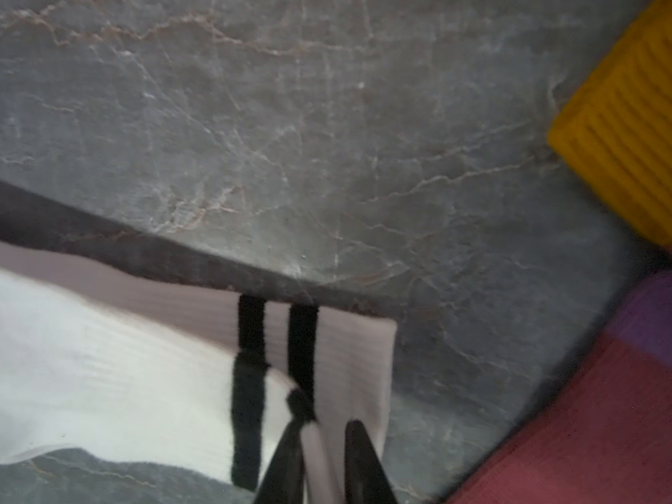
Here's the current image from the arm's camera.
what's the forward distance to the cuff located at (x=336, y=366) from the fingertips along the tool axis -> Looks like 2.2 cm.
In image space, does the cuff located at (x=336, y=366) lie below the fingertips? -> No.
